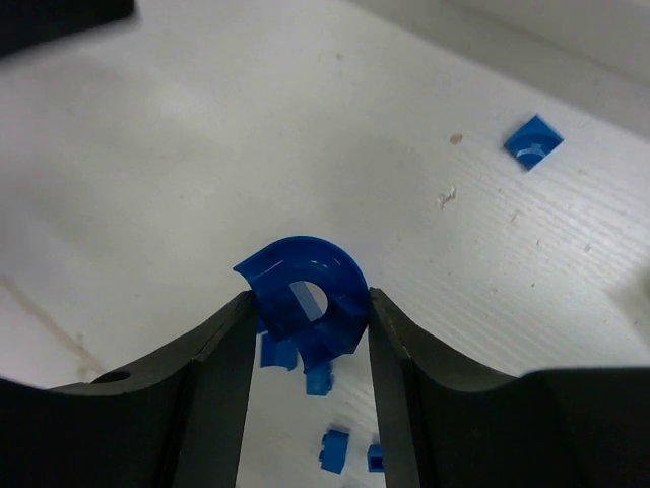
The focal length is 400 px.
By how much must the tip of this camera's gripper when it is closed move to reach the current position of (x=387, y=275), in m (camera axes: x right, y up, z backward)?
(0.033, 0.006, -0.037)

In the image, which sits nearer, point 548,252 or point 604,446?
point 604,446

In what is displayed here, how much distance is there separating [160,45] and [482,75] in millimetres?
172

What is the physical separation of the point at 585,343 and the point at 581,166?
2.91 inches

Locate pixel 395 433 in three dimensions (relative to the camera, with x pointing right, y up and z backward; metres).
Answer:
(0.016, -0.043, -0.091)

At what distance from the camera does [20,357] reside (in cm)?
23.7

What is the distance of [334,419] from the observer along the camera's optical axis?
19.0 centimetres

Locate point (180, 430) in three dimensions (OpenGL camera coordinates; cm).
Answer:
(-2.6, -3.2, -7.0)

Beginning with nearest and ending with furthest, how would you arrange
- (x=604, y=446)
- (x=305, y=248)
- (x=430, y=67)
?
1. (x=604, y=446)
2. (x=305, y=248)
3. (x=430, y=67)

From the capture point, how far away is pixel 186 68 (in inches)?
8.54

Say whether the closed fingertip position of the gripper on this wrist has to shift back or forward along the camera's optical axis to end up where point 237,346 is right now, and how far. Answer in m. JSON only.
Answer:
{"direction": "back", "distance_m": 0.037}

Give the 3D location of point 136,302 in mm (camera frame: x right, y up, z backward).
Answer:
(-104, -30, -219)

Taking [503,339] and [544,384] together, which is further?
[503,339]

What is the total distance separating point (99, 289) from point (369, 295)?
167 mm

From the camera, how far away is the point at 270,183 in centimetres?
20.2

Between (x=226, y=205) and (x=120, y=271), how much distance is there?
0.243 feet

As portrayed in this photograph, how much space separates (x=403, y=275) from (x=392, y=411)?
0.10 meters

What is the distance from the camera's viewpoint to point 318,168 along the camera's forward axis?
0.644ft

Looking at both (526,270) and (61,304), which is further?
(61,304)

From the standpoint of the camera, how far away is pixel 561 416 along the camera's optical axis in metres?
0.03

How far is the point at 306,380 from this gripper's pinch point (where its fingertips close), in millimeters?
59

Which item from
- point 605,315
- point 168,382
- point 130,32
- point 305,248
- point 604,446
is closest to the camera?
point 604,446

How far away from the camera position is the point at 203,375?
0.08m

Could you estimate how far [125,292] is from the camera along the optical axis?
22.1 cm

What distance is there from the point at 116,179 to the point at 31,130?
0.07m

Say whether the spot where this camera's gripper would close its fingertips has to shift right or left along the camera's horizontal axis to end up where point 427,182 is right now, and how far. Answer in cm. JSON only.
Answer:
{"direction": "right", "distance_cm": 5.1}

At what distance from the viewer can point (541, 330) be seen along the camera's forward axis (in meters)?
0.17
